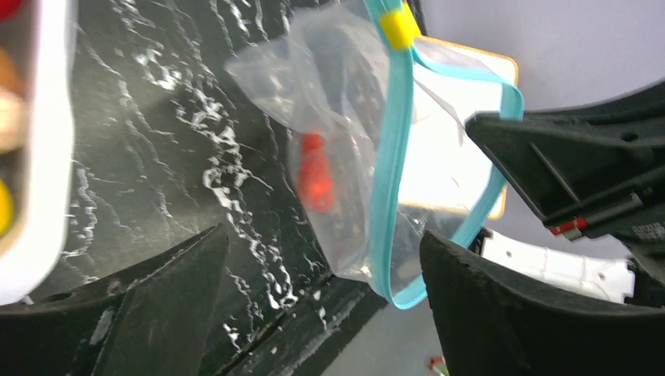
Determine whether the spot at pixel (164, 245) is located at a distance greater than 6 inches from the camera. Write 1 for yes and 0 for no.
1
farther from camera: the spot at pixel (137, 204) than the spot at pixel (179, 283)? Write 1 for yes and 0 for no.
1
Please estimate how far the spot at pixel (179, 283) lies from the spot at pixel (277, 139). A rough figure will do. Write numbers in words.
Fourteen inches
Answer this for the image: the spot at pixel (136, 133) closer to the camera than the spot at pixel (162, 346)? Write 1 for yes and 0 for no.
0
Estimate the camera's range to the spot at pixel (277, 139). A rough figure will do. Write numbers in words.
Seventeen inches
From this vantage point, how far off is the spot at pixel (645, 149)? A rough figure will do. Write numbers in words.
Seven inches
